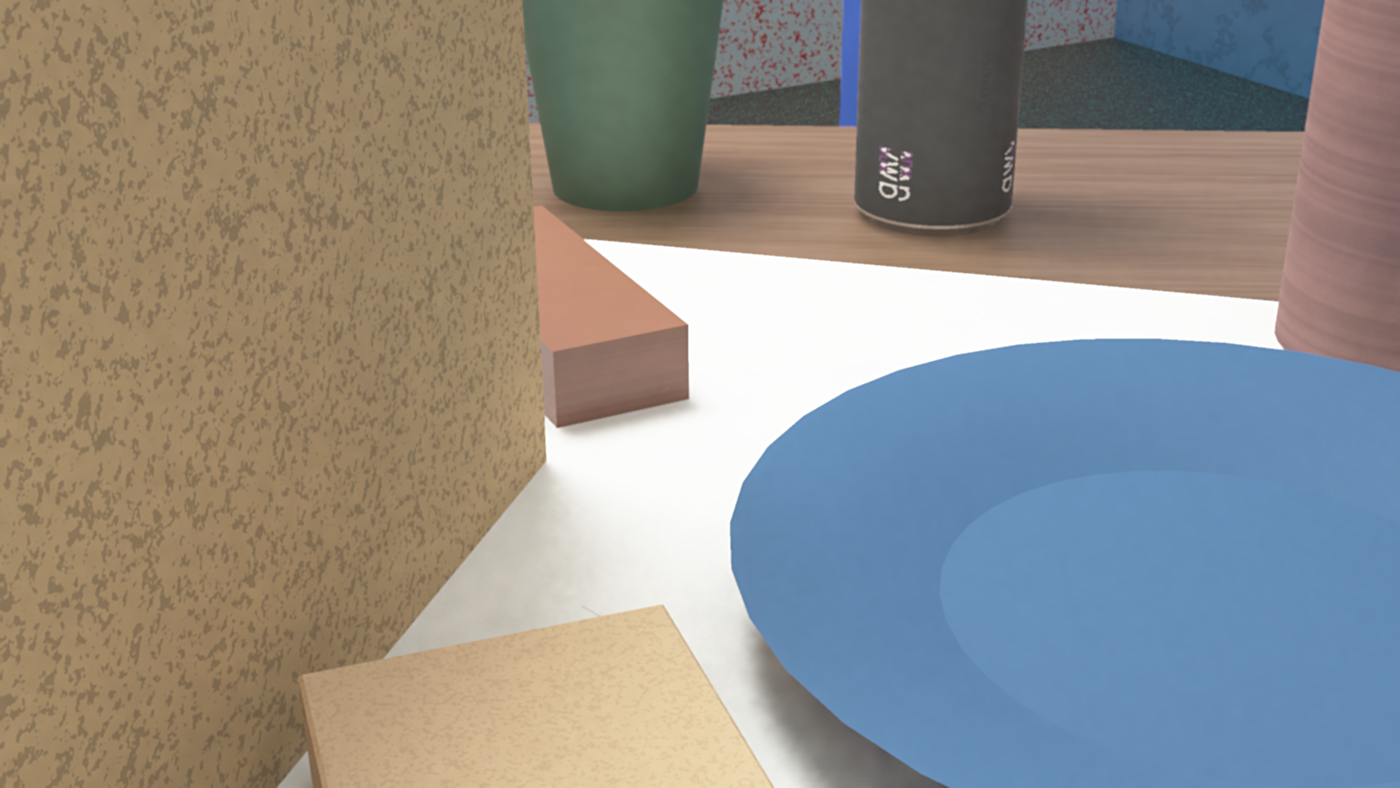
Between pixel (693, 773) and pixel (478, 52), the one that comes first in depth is pixel (693, 773).
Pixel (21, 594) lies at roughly 22 centimetres from the camera.
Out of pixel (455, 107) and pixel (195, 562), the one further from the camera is pixel (455, 107).
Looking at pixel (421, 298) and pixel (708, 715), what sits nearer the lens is pixel (708, 715).
